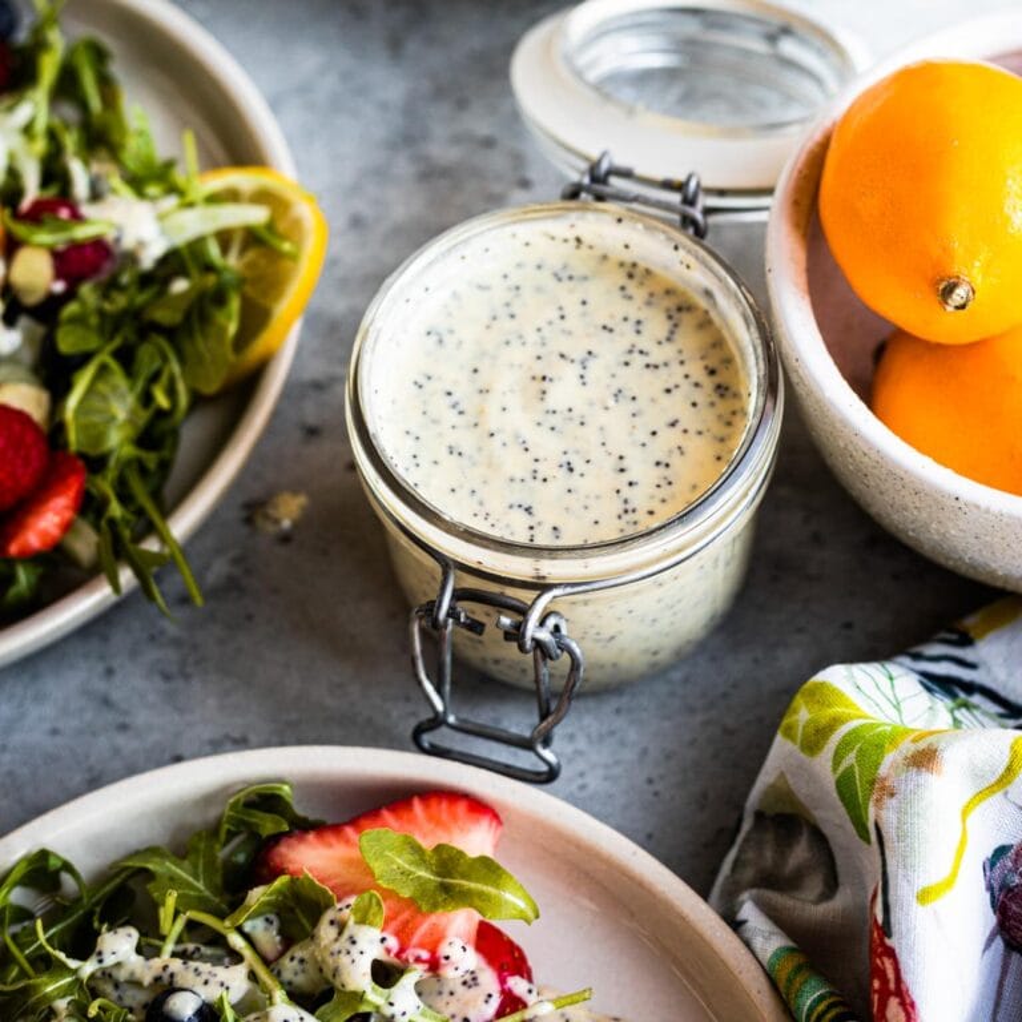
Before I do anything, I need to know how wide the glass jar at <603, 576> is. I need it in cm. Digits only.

10.2

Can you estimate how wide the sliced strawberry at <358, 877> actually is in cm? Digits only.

3.1

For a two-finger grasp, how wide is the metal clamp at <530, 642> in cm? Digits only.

3.8

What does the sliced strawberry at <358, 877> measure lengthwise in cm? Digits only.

4.8

